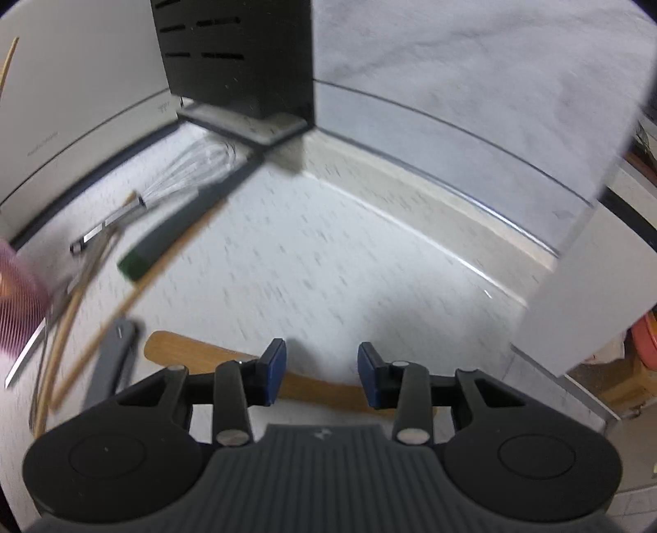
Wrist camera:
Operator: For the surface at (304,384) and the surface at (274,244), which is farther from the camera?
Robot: The surface at (274,244).
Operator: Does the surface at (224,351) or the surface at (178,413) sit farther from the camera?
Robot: The surface at (224,351).
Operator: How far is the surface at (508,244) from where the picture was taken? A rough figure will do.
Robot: 173 millimetres.
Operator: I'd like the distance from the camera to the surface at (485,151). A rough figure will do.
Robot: 157 millimetres.
